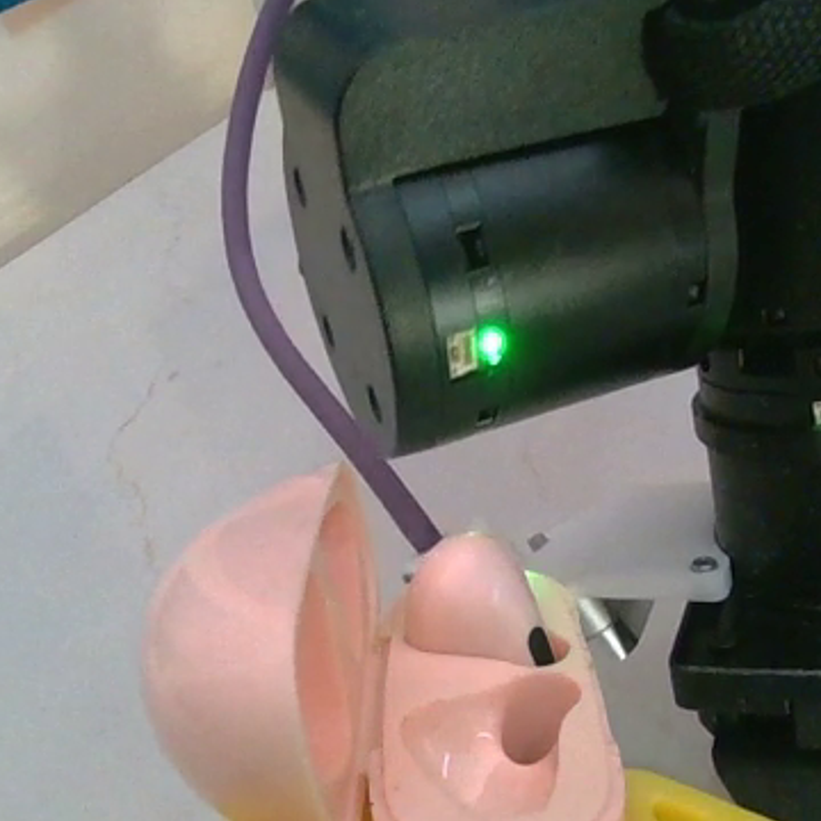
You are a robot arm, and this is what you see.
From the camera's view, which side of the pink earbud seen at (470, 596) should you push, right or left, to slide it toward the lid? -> right
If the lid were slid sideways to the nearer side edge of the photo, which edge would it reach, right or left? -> left
